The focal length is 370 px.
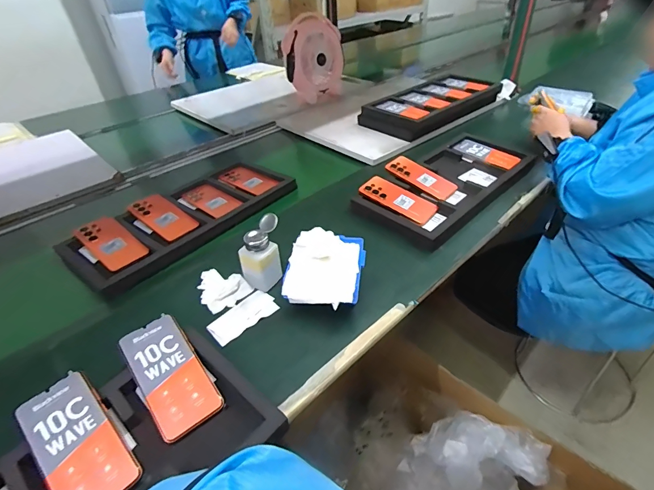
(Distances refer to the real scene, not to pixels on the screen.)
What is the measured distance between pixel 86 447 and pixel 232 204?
54.2 centimetres

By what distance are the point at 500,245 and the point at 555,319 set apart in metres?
0.300

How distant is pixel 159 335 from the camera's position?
0.529m

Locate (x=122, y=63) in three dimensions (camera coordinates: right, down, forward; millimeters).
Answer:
(-1165, -1038, 2193)

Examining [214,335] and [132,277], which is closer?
[214,335]

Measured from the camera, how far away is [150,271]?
68.9cm

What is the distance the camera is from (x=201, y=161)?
3.650 ft

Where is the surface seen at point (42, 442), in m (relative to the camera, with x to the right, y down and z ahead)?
(-0.319, 0.223, 0.429)

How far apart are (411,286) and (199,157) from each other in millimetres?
772

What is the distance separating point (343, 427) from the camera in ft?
3.310

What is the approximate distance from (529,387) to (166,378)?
1.159 metres

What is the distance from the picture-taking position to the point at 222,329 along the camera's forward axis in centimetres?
58.6

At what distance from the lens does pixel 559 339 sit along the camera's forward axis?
3.133 feet

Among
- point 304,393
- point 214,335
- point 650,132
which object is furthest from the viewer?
point 650,132

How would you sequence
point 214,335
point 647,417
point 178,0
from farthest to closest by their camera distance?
point 178,0 > point 647,417 > point 214,335

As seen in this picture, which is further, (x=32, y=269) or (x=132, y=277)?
(x=32, y=269)

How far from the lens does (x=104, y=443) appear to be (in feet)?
1.410

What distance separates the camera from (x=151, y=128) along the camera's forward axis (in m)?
1.371

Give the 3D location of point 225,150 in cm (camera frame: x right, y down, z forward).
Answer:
(-30.8, -29.0, 115.1)

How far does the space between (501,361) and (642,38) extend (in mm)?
956

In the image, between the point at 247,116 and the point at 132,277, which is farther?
the point at 247,116

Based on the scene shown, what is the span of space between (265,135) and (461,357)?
39.87 inches

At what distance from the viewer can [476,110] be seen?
3.882 feet
